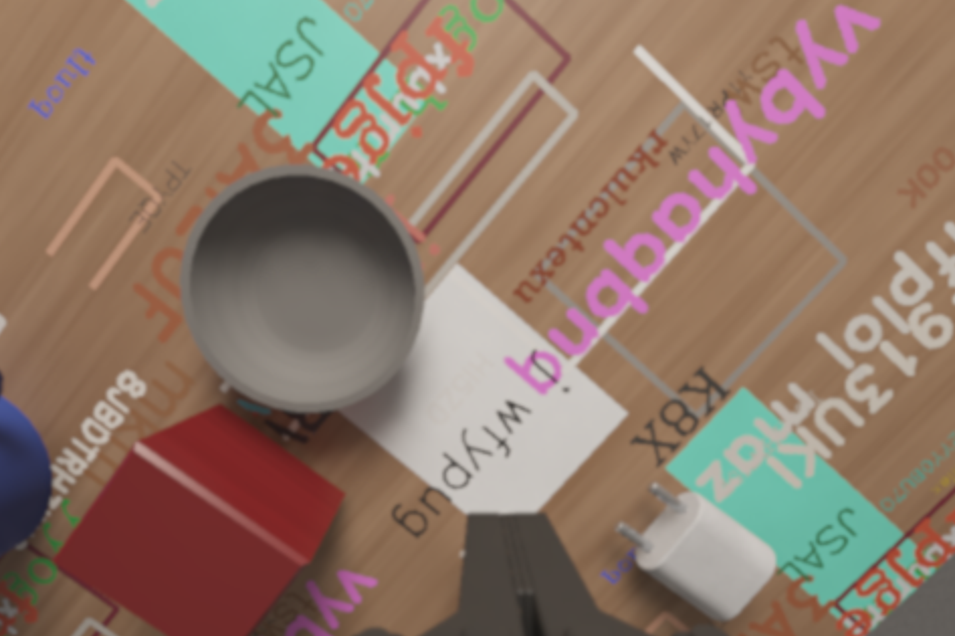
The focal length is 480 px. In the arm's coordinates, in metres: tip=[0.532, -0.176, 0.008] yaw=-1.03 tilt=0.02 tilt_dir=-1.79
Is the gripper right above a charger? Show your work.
Charger: pixel (701, 554)
Going straight down, the gripper lands at: (483, 453)
Error right in the picture ≈ 0.075 m
Error up in the picture ≈ -0.032 m
Picture right, in the arm's axes = (cos(yaw), sin(yaw)) = (cos(-1.03), sin(-1.03)) = (0.515, -0.857)
Picture up, in the arm's axes = (-sin(yaw), cos(yaw)) = (0.857, 0.515)
Move = error right × picture right + error up × picture up = 0.075 × (0.515, -0.857) + (-0.032) × (0.857, 0.515) = (0.011, -0.081) m
Goal = tip + move = (0.532, -0.176) + (0.011, -0.081) = (0.543, -0.257) m
Distance to move = √(0.011² + (-0.081)²) = 0.082 m
Lined up (within 0.02 m)? 0.082 ≥ 0.02, so no
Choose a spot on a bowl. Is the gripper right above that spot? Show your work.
Bowl: pixel (301, 287)
Going straight down, the gripper lands at: (483, 453)
Error right in the picture ≈ -0.064 m
Error up in the picture ≈ 0.063 m
Picture right, in the arm's axes = (cos(yaw), sin(yaw)) = (cos(-1.03), sin(-1.03)) = (0.515, -0.857)
Picture up, in the arm's axes = (-sin(yaw), cos(yaw)) = (0.857, 0.515)
Move = error right × picture right + error up × picture up = -0.064 × (0.515, -0.857) + 0.063 × (0.857, 0.515) = (0.021, 0.087) m
Goal = tip + move = (0.532, -0.176) + (0.021, 0.087) = (0.553, -0.089) m
Distance to move = √(0.021² + 0.087²) = 0.089 m
Lined up (within 0.02 m)? 0.089 ≥ 0.02, so no
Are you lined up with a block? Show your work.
Block: pixel (202, 532)
Going straight down, the gripper lands at: (483, 453)
Error right in the picture ≈ -0.081 m
Error up in the picture ≈ -0.004 m
Picture right, in the arm's axes = (cos(yaw), sin(yaw)) = (cos(-1.03), sin(-1.03)) = (0.515, -0.857)
Picture up, in the arm's axes = (-sin(yaw), cos(yaw)) = (0.857, 0.515)
Move = error right × picture right + error up × picture up = -0.081 × (0.515, -0.857) + (-0.004) × (0.857, 0.515) = (-0.045, 0.067) m
Goal = tip + move = (0.532, -0.176) + (-0.045, 0.067) = (0.487, -0.109) m
Distance to move = √((-0.045)² + 0.067²) = 0.081 m
Lined up (within 0.02 m)? 0.081 ≥ 0.02, so no
